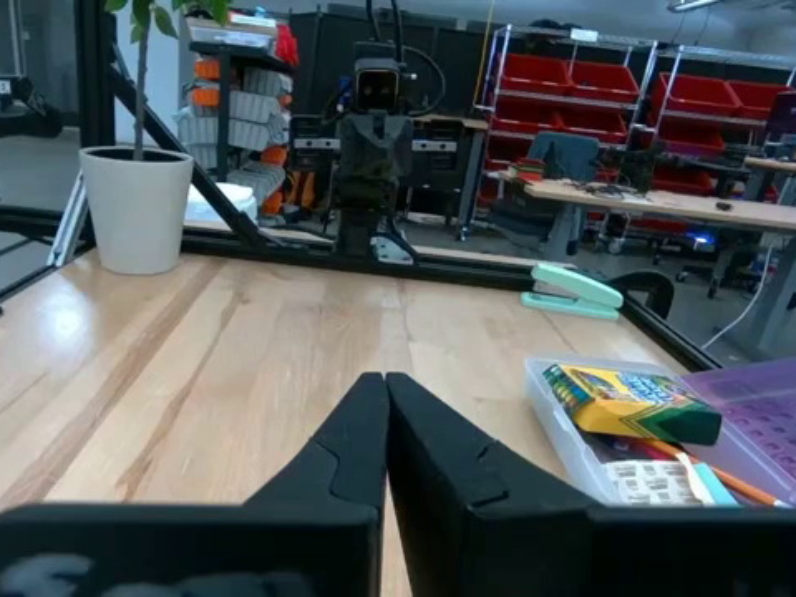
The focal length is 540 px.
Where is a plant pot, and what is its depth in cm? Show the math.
Position in the image: (136, 189)
Edges: (135, 163), (135, 274)
Apparent size = 274 - 163 = 111 px
Real size ≈ 13.3 cm
Depth = focal length × real size / apparent size = 540 × 13.3 / 111 = 64.7 cm
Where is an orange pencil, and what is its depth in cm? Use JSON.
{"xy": [730, 480], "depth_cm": 35.0}
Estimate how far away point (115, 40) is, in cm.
64.6
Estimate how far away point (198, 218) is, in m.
0.81
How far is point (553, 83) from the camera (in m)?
3.96
